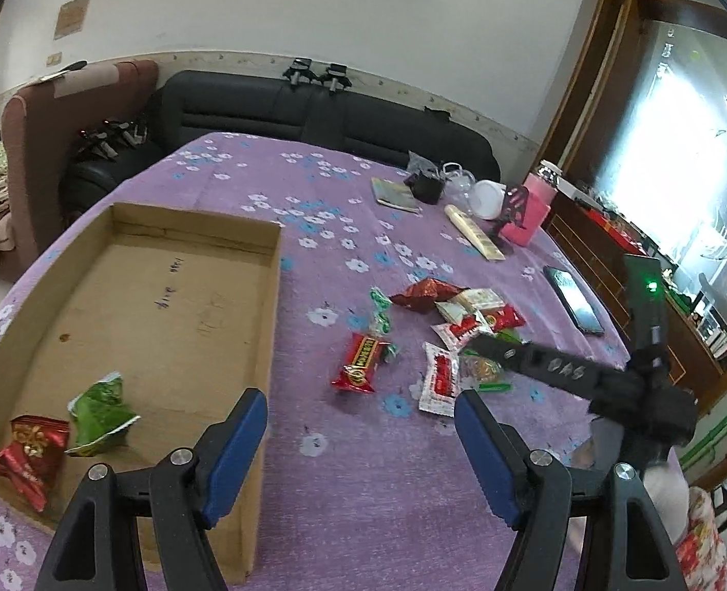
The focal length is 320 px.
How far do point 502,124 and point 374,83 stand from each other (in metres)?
0.791

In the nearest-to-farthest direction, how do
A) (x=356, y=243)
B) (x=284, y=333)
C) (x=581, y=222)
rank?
(x=284, y=333)
(x=356, y=243)
(x=581, y=222)

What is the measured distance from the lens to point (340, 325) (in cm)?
28.2

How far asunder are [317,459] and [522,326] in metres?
0.311

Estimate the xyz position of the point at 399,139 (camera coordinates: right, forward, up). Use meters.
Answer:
(0.174, 1.399, 0.758)

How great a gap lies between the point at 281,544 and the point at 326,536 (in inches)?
1.07

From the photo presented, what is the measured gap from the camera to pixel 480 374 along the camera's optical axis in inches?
10.97

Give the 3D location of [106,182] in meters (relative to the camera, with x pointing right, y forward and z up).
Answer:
(-0.955, 0.828, 0.438)

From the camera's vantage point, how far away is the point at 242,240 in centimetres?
30.7

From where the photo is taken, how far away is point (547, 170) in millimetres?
512

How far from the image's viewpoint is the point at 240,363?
0.216 meters

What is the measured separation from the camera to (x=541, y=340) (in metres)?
0.362

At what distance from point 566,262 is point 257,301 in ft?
2.133

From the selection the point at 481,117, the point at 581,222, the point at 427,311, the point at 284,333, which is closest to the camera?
the point at 284,333

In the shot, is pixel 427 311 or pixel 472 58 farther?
pixel 472 58

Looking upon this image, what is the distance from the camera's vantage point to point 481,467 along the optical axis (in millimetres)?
81

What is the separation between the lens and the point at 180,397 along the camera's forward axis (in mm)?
177

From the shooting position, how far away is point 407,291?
327mm

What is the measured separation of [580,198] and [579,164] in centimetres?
27.3

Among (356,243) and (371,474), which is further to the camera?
(356,243)

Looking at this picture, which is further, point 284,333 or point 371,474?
point 284,333

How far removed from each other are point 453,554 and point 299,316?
0.228 metres

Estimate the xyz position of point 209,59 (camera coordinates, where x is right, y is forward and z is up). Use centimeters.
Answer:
(-82.2, 119.6, 128.6)
